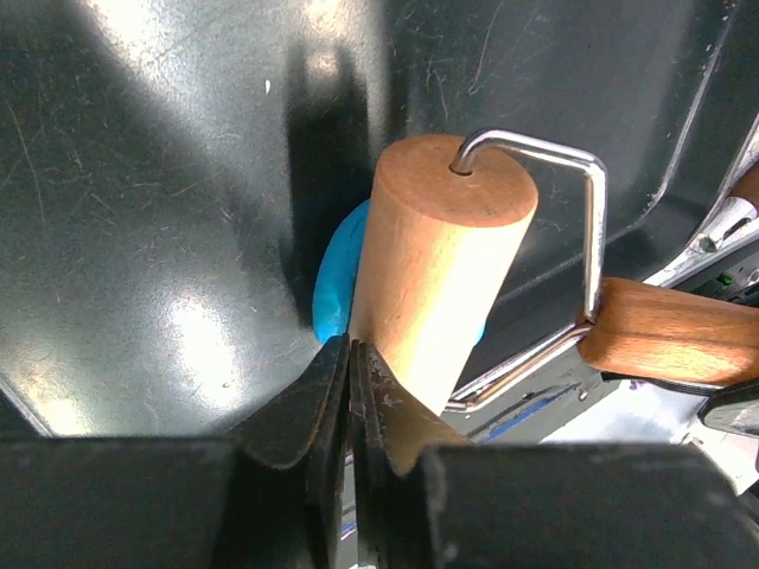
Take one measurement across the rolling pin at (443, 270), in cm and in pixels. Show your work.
Real span ≈ 3.7 cm
Opposite edges: (366, 236), (495, 294)
Span in pixels = √((495 − 366)² + (294 − 236)²) = 141 px
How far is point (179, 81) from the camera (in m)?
0.117
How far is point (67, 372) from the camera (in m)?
0.143
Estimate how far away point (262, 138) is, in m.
0.136
